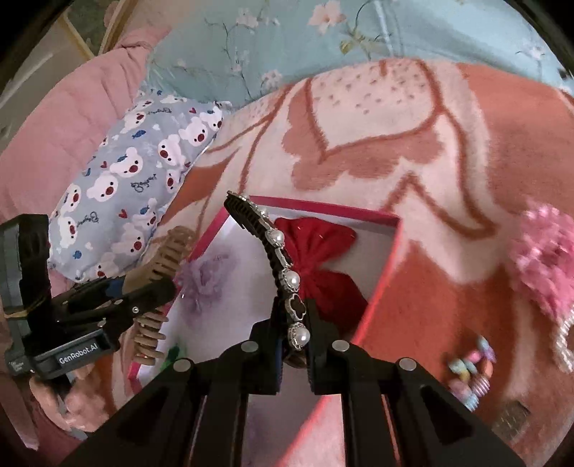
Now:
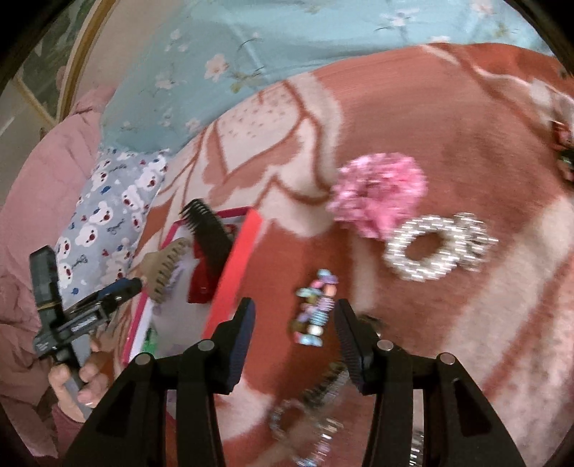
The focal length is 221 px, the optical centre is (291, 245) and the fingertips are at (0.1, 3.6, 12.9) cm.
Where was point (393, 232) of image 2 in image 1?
[564, 316]
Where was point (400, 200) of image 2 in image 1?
out of view
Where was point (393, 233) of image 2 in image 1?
[564, 317]
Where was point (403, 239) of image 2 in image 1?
[567, 325]
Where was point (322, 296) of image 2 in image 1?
[480, 377]
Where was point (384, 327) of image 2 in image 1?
[530, 416]
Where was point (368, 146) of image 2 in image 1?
[524, 184]
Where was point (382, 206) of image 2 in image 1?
[566, 283]
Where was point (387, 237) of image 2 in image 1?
[560, 320]
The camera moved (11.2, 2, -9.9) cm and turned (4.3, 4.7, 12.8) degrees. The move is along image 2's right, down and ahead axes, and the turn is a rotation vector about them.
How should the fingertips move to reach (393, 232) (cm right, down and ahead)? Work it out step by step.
In image 1: (564, 316)
Lens distortion: too large to triangulate
Estimated depth: about 16.1 cm
Right of the camera: about 8.1 cm
Down from the camera: about -1.0 cm
Offset = (right, down, depth) - fingertips = (8.1, -1.0, 16.1) - (0.1, 3.6, 12.9) = (8.0, -4.6, 3.2) cm
If I closed now, would that point be between the fingertips? no
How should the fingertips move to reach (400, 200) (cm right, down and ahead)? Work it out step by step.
In image 1: out of view, so can't triangulate
Estimated depth: about 15.7 cm
Right of the camera: about 8.7 cm
Down from the camera: about -3.5 cm
Offset = (right, down, depth) - fingertips = (8.7, -3.5, 15.7) - (0.1, 3.6, 12.9) = (8.6, -7.1, 2.8) cm
If I closed now, would that point be between the fingertips? no
